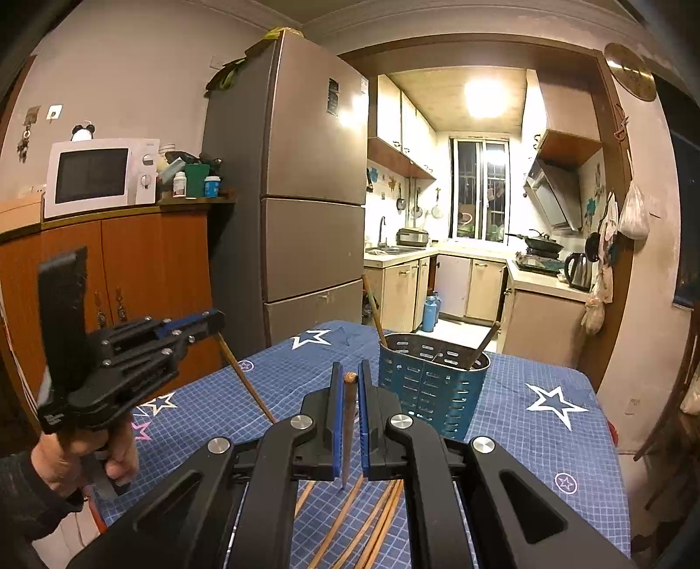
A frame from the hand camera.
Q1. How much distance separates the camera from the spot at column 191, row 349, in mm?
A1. About 876 mm from the camera.

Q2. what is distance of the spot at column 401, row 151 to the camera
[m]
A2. That's 1.990 m.

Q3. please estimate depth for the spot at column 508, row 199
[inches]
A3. It's roughly 107.5 in from the lens.

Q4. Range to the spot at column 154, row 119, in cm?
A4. Somewhere near 77.1 cm.

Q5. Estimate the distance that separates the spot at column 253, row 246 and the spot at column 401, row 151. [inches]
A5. It comes to 67.7 in.

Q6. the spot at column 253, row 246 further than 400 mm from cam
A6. Yes.

